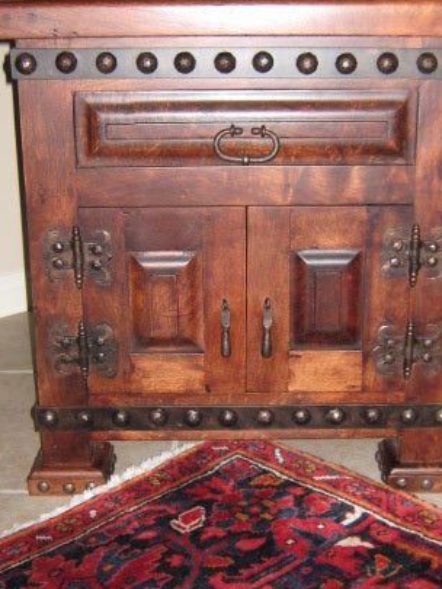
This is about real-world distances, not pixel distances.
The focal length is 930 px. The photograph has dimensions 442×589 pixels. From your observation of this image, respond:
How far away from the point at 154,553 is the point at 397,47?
2.64 feet

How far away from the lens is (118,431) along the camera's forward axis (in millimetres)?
1507

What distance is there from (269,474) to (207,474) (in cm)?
10

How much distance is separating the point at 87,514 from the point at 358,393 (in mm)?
463

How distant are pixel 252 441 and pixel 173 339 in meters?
0.30

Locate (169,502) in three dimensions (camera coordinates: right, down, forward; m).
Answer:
(-0.08, 0.33, 1.47)

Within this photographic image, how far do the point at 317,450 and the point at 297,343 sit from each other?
11.0 inches

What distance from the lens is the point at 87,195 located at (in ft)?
4.57

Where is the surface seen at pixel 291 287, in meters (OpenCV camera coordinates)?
(0.11, -0.01, 1.44)

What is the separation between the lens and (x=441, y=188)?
1.38 meters

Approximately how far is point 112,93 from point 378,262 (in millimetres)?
472

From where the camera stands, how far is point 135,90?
135 centimetres

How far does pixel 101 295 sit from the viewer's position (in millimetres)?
1438

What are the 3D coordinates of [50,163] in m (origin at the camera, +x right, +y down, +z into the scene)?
(-0.25, -0.19, 1.38)

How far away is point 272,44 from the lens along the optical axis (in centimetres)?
133

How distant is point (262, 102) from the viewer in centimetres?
135

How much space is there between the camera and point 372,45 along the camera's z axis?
132 centimetres

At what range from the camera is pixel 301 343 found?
4.82 feet
